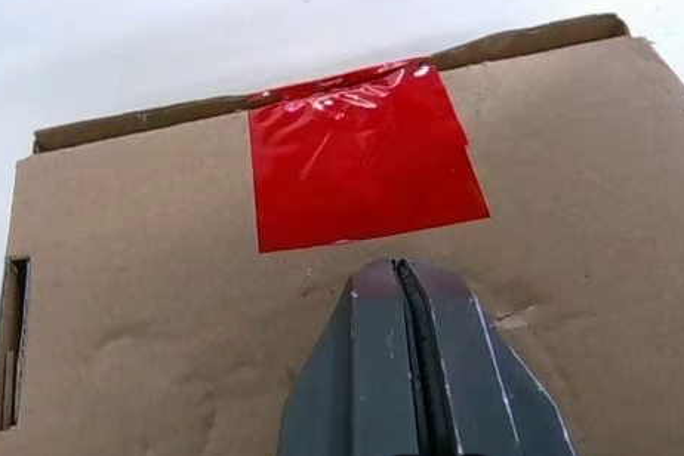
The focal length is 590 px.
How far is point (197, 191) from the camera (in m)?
0.118
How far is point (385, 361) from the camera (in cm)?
6.6
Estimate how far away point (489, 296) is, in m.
0.102
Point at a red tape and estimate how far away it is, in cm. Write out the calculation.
Pixel: (357, 151)
Endpoints: (254, 173), (465, 136)
Span in pixels = sqrt((465 - 254)**2 + (173 - 136)**2) = 214 px
Physical span ~ 4.4 cm
Distance = focal length * physical span / span in pixels = 590 * 4.4 / 214 = 12.1 cm
